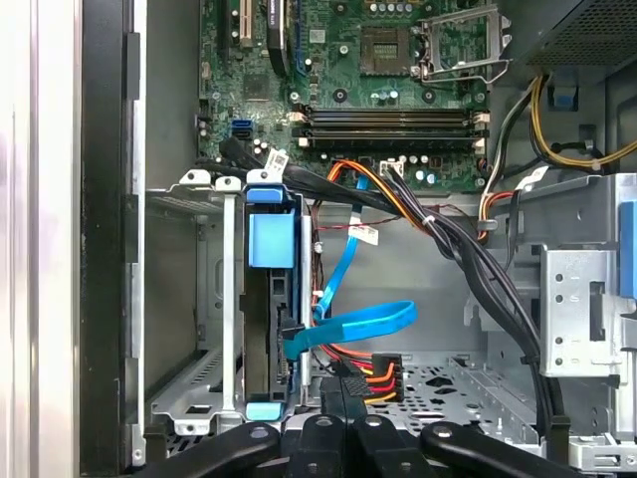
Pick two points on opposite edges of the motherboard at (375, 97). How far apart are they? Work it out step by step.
Actual size ≈ 24.3 cm
Opposite edges: (200, 97), (488, 97)
Size in the image = 488 − 200 = 288 px
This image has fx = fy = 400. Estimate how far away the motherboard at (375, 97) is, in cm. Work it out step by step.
Depth = focal length × actual size / size in the image = 400 × 24.3 / 288 = 33.8 cm
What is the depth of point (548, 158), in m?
0.300
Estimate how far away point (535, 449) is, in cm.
19.7
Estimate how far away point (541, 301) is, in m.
0.191
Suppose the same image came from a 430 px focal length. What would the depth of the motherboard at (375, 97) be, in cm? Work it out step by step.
Depth = focal length × actual size / size in the image = 430 × 24.3 / 288 = 36.3 cm
